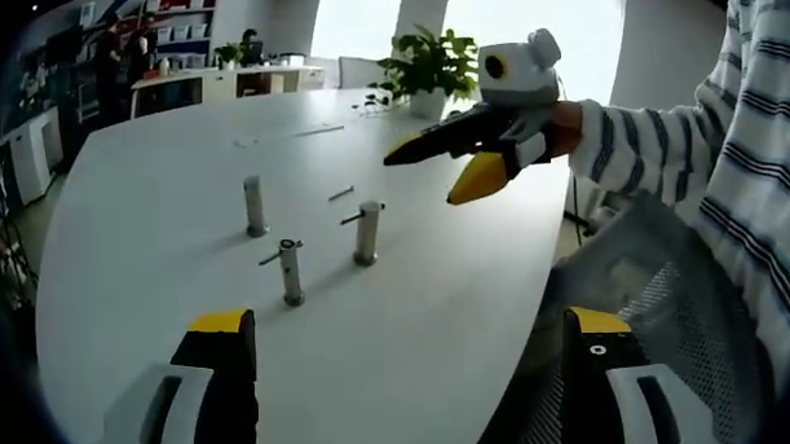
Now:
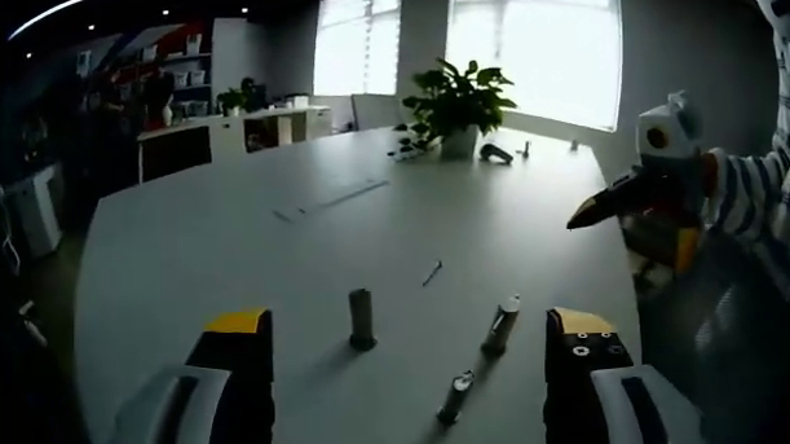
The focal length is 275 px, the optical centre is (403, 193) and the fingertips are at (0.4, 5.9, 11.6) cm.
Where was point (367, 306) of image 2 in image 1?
[255, 198]
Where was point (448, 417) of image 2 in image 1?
[293, 298]
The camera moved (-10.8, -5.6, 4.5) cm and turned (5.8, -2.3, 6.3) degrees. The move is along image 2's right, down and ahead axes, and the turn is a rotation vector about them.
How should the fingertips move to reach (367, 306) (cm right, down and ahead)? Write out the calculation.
Match in image 1: (255, 198)
Lens distortion: too large to triangulate
Depth: about 21.6 cm
Right of the camera: about -3.1 cm
Down from the camera: about 9.5 cm
Offset = (right, down, depth) - fingertips = (-3.1, 9.5, 21.6) - (0.4, 5.9, 11.6) = (-3.5, 3.6, 10.0) cm
If I closed now, would that point be between the fingertips? no
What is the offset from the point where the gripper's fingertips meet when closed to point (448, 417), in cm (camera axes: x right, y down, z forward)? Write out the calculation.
Match in image 1: (293, 298)
Lens distortion: too large to triangulate
Depth: about 15.6 cm
Right of the camera: about 3.4 cm
Down from the camera: about 17.1 cm
Offset = (right, down, depth) - fingertips = (3.4, 17.1, 15.6) - (0.4, 5.9, 11.6) = (3.0, 11.2, 4.0) cm
If I closed now, would that point be between the fingertips? no
